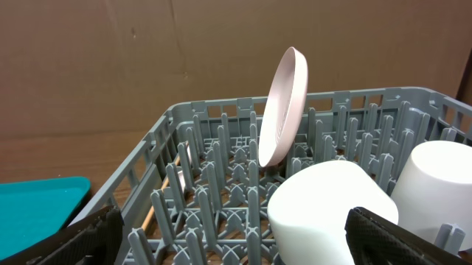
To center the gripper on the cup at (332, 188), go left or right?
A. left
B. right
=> B
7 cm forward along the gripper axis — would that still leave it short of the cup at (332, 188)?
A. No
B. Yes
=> B
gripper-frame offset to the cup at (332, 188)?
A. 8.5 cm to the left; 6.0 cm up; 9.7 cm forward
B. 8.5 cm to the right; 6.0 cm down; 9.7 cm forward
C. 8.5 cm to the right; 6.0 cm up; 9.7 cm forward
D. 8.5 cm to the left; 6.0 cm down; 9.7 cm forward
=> B
